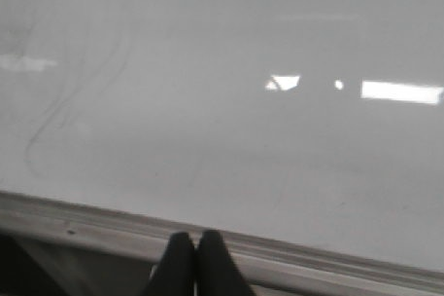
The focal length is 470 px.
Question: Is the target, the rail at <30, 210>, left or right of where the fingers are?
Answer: Left.

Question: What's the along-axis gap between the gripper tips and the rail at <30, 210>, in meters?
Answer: ~0.098 m.

